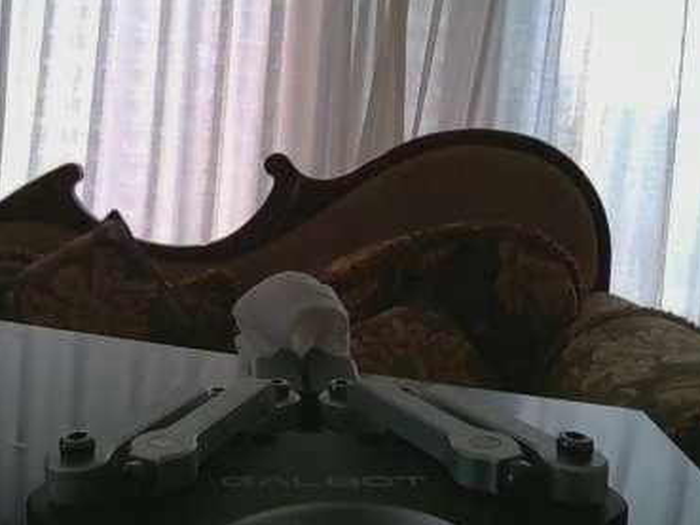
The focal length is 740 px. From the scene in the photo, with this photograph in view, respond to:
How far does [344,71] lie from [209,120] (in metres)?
0.479

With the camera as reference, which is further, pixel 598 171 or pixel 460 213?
pixel 598 171

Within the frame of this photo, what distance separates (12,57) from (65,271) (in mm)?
1286

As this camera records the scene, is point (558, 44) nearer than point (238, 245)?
No

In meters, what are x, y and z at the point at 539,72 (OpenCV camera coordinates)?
(0.603, -0.609, 2.408)

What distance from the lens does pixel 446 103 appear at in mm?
2427

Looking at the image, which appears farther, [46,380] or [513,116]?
[513,116]

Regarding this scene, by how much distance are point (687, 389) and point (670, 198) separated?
149.5 centimetres

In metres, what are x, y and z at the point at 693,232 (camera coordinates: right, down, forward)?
(1.062, -0.100, 2.437)

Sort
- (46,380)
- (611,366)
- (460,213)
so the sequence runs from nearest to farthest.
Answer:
1. (46,380)
2. (611,366)
3. (460,213)

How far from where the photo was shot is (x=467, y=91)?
7.944 feet

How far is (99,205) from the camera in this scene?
8.106 feet

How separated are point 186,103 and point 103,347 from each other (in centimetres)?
196.6

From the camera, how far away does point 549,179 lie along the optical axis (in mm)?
1791

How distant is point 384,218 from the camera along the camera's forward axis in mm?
1792

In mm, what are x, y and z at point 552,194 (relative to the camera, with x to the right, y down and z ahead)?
(469, -162, 1784)

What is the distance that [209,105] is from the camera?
7.996 feet

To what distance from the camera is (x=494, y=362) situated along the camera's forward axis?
4.889 feet

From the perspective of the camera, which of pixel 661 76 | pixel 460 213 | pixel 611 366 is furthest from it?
pixel 661 76

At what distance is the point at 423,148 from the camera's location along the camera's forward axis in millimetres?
1812

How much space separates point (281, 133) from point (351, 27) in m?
0.415

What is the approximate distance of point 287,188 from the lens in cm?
186.2

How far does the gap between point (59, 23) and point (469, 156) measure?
153.5 centimetres
